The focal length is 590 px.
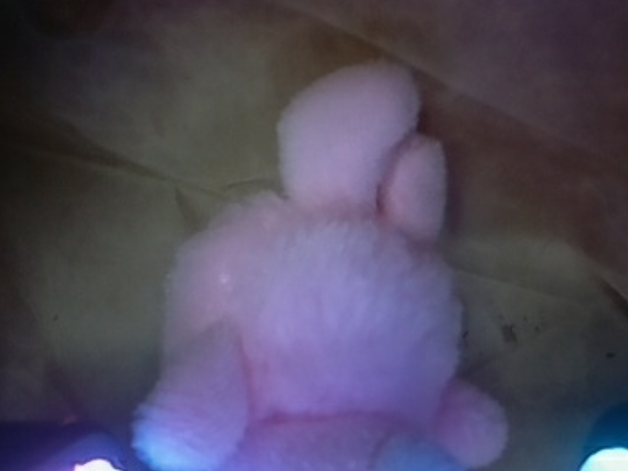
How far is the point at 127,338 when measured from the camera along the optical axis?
0.097 meters

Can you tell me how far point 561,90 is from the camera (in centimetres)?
7.9

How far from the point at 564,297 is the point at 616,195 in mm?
24

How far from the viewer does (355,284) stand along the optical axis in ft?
0.248

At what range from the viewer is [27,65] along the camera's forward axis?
8.9cm

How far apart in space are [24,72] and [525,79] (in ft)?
0.240

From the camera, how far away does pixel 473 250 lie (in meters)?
0.106

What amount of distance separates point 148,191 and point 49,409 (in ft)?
0.125

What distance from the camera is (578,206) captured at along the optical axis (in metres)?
0.094

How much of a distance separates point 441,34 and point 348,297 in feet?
0.123

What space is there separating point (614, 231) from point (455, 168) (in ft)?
0.092

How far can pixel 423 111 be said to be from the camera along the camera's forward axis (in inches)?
3.47

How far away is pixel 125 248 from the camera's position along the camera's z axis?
0.324ft

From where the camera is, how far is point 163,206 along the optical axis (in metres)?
0.099

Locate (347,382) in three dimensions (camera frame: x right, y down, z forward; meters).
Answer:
(0.004, 0.019, 0.075)

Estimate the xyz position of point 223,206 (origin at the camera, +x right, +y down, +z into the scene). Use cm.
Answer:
(-1.5, -0.5, 9.9)

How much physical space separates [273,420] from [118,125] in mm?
52

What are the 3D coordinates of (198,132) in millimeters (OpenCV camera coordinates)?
(-18, -16, 94)
